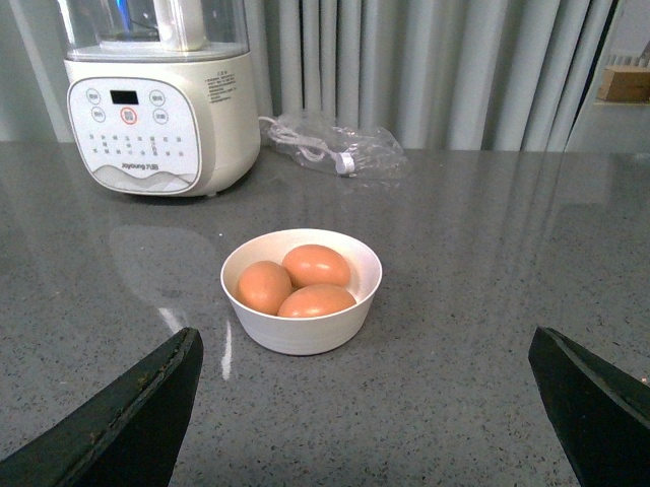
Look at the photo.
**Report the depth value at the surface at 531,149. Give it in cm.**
I'd say 71.6 centimeters.

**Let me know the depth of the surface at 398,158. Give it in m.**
The depth is 0.591 meters.

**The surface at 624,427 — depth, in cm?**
Estimated at 7.3 centimeters.

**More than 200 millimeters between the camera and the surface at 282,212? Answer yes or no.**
yes

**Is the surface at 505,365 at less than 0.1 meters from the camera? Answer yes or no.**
no

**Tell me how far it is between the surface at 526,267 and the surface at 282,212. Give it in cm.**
Somewhere around 27.3 centimeters.

